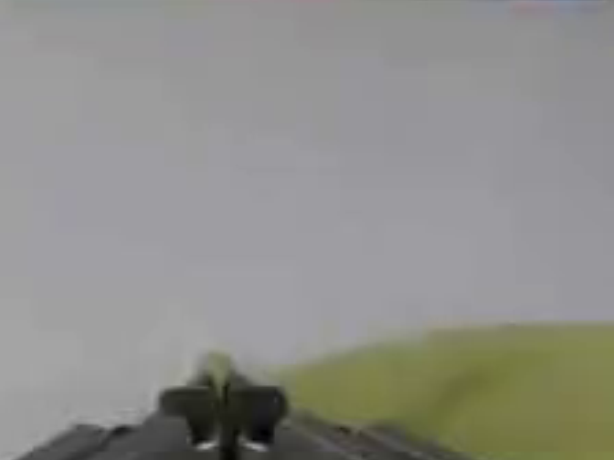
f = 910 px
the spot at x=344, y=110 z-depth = 41 cm
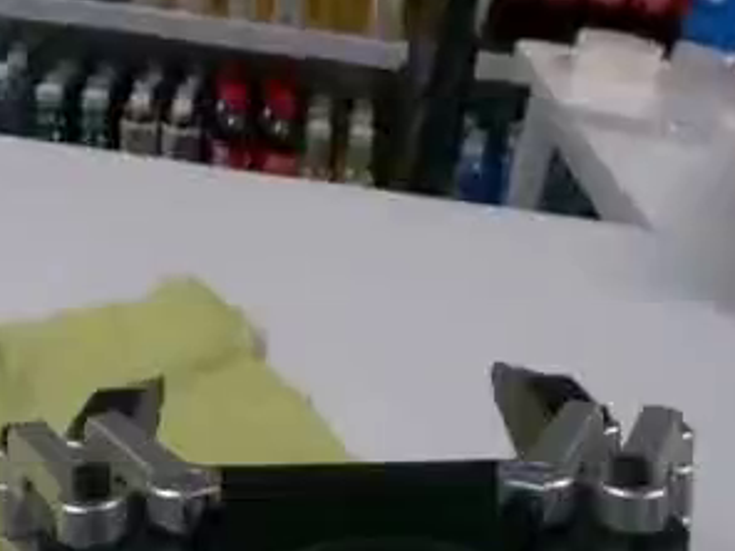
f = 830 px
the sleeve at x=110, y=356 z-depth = 36 cm
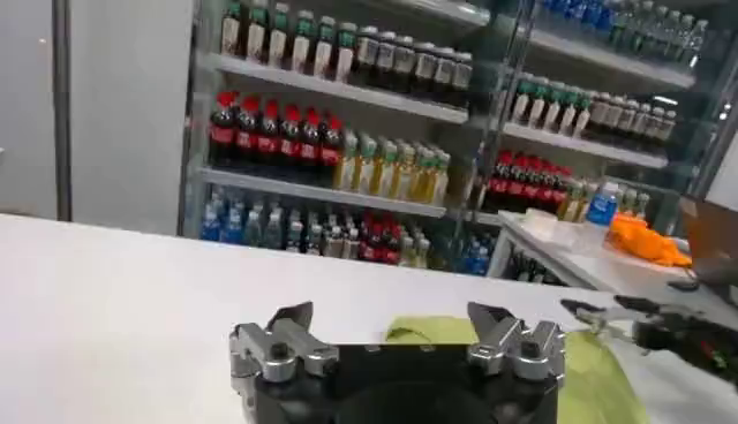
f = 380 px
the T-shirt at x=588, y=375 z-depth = 47 cm
